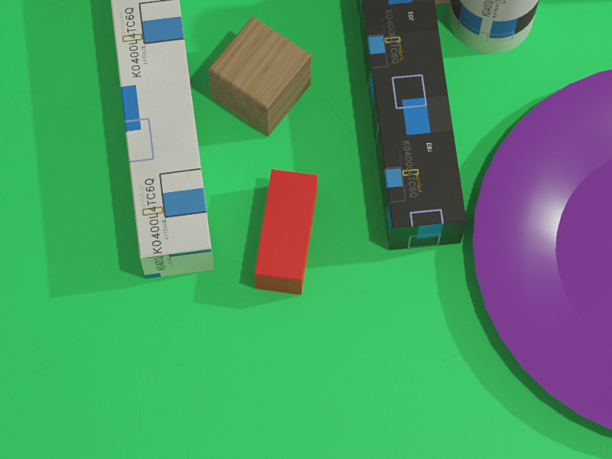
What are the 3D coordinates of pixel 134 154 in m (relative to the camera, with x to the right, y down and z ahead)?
(-0.099, -0.043, 0.977)

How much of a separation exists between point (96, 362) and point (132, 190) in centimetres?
10.1

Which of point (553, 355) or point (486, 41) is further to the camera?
point (486, 41)

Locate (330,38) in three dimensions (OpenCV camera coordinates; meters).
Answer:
(0.015, -0.118, 1.045)

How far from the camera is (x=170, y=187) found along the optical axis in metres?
0.970

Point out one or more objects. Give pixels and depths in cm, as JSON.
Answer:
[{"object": "block", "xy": [286, 232], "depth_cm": 97.3}]

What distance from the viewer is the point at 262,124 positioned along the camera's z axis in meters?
1.009

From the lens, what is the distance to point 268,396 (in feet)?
3.176

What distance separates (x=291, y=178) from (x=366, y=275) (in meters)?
0.072

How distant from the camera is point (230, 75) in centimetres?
98.9

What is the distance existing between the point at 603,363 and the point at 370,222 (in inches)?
6.25

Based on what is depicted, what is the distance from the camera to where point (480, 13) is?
39.28 inches

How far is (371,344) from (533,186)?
5.32 inches

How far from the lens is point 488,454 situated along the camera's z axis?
95.7 centimetres

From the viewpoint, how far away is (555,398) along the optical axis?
3.176 feet

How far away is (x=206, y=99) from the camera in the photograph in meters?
1.031
